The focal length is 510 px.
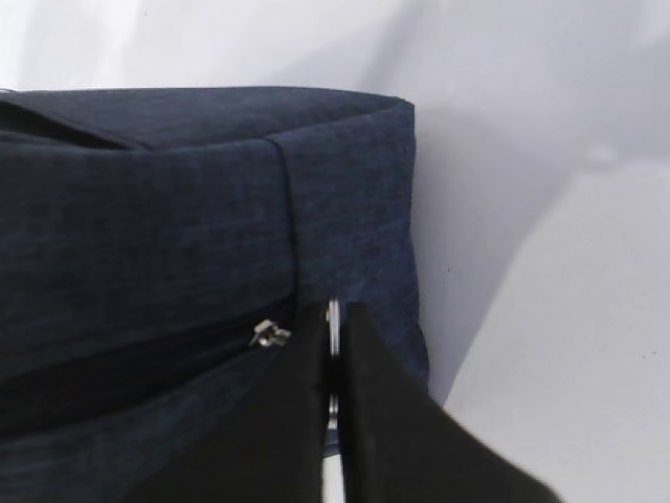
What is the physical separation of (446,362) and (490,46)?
12.2 centimetres

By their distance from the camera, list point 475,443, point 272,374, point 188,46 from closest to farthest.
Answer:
point 475,443 → point 272,374 → point 188,46

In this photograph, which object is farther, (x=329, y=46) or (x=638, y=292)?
(x=329, y=46)

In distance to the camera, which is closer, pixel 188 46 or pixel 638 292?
pixel 638 292

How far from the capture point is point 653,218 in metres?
0.159

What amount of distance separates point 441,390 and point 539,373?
0.126ft

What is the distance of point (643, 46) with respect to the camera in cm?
16.4

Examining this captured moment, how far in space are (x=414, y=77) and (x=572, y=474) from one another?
0.160 metres

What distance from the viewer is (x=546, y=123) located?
0.595 ft

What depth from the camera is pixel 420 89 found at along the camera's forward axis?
0.714 feet

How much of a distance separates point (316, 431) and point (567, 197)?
137mm

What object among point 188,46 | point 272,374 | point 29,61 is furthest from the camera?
point 29,61

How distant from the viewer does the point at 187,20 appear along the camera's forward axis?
1.096 feet

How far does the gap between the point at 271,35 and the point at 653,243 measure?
21.1 cm

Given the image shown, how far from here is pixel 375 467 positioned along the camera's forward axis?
6.2 cm

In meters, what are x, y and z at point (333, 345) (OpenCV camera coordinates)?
(-0.001, 0.023, 0.106)

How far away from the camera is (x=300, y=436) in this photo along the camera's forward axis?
71 mm

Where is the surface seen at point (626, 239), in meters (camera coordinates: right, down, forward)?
(0.091, 0.002, 0.163)

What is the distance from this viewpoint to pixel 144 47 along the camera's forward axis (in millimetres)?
366

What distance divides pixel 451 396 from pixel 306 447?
0.140 meters

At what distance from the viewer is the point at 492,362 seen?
0.186 m

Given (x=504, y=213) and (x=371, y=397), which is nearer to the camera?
(x=371, y=397)

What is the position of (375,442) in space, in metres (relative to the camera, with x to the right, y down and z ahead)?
(0.005, 0.028, 0.068)
